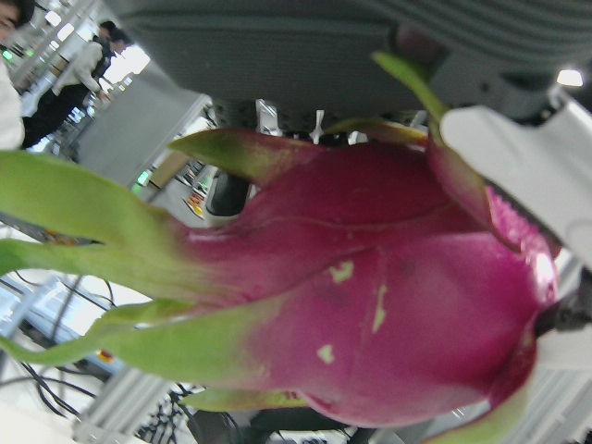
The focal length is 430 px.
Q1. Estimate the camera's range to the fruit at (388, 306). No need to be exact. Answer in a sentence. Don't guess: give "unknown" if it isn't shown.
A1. The fruit at (388, 306) has a depth from the camera of 9 cm.

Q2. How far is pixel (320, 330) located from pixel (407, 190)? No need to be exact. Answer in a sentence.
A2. Taking depth into account, pixel (320, 330) and pixel (407, 190) are 4 cm apart.

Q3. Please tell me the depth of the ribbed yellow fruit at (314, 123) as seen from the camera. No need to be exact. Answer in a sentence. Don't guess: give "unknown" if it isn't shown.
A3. unknown

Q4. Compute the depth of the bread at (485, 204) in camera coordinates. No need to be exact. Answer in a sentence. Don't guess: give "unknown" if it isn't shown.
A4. unknown

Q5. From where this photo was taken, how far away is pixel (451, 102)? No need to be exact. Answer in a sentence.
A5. From the look of it, pixel (451, 102) is 7 cm from the camera.

